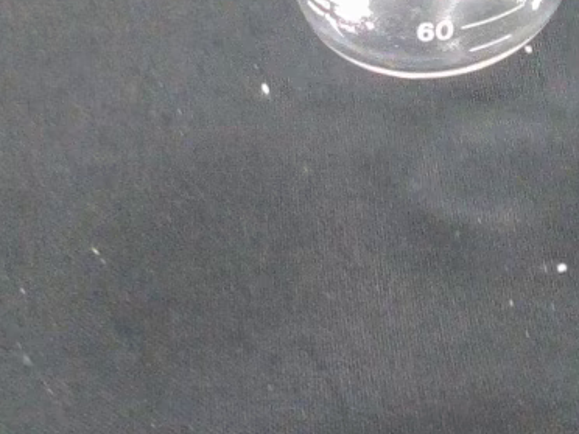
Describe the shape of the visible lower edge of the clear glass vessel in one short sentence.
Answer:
The visible lower edge is a rounded curve.
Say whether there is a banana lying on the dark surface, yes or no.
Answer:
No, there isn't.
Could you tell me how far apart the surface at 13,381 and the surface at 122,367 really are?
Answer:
1.9 cm.
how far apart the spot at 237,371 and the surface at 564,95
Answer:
9.1 cm.
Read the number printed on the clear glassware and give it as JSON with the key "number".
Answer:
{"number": 60}
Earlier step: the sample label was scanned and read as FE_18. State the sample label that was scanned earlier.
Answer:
FE_18
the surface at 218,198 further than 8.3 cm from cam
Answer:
Yes.
